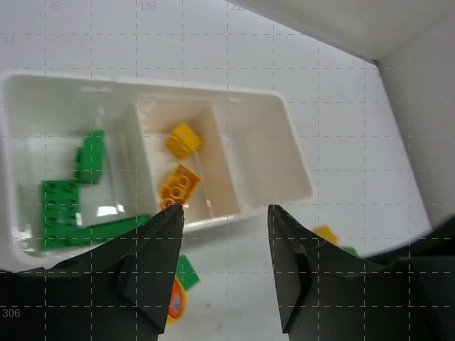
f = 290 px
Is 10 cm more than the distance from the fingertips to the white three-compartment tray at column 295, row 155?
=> no
